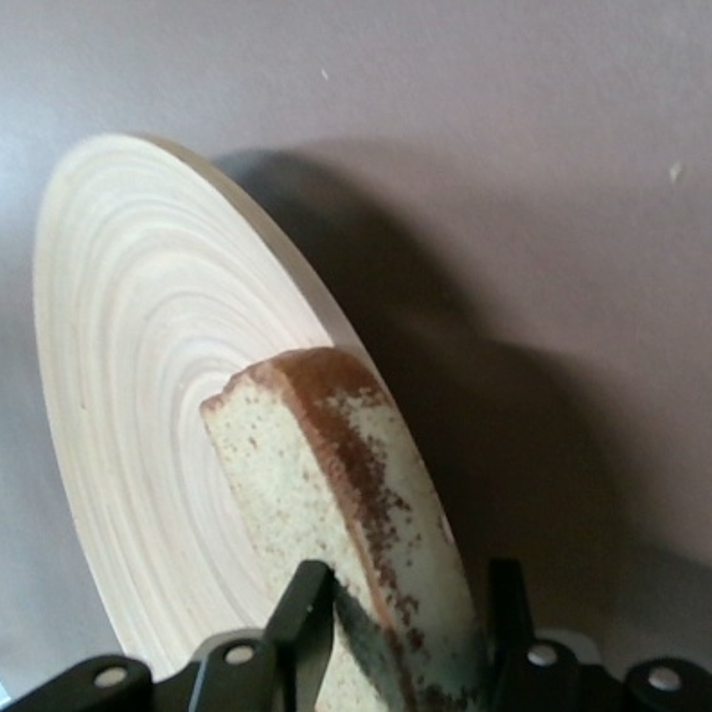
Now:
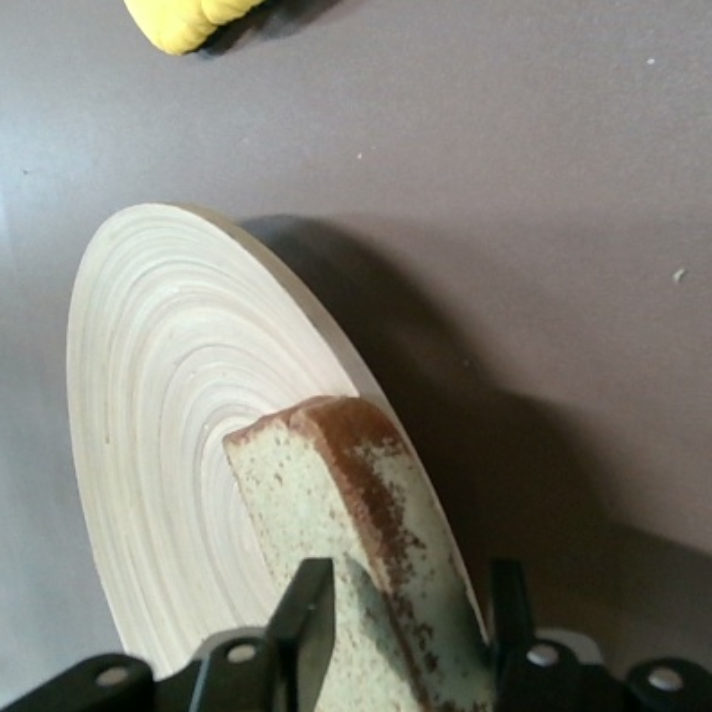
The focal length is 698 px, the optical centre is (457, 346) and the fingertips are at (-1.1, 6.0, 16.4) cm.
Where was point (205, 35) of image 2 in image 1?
out of view
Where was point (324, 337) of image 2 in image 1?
[294, 277]
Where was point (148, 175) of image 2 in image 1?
[111, 120]
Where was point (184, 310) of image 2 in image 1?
[149, 257]
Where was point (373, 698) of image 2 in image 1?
[354, 680]
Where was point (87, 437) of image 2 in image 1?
[62, 403]
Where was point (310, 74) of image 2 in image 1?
out of view
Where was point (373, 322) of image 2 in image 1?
[348, 262]
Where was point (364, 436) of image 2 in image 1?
[338, 385]
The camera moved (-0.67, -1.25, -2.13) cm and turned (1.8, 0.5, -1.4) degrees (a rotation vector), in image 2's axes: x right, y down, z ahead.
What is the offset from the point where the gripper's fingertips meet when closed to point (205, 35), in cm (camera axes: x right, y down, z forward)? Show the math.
In image 1: out of view, so can't triangulate
Depth by eye ~ 25.4 cm
Right of the camera ~ -9.3 cm
Down from the camera ~ -11.5 cm
From the fingertips = (right, down, depth) - fingertips = (-9.3, -11.5, 25.4) - (-1.1, 6.0, 16.4) = (-8.2, -17.5, 9.0) cm
Would the fingertips close on that exact spot? no
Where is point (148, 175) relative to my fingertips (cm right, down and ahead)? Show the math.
In image 1: (111, 120)
Lens distortion: small
Corrected for the turn = (111, 120) rotated by (-1.8, -0.5, 1.4) degrees = (112, 135)
Parallax in y = 135 - 175 = -40 px
Pixels from centre = 135 - 346 = -211 px
Depth = (focal length * move down - pixels from centre * move ahead) / parallax = (698 * (-1.25) - (-211) * (-2.13)) / (-40) = (-872.5 - 449.43) / (-40) = -1321.93 / (-40) = 33.0 cm
Right of the camera = (x - centre x) * depth / focal length = (148 - 457) * 33.0 / 698 = -14.6 cm
Down from the camera = (y - centre y) * depth / focal length = (175 - 346) * 33.0 / 698 = -8.1 cm
From the fingertips = (right, down, depth) - fingertips = (-14.6, -8.1, 33.0) - (-1.1, 6.0, 16.4) = (-13.5, -14.1, 16.6) cm
Would the fingertips close on that exact spot? no
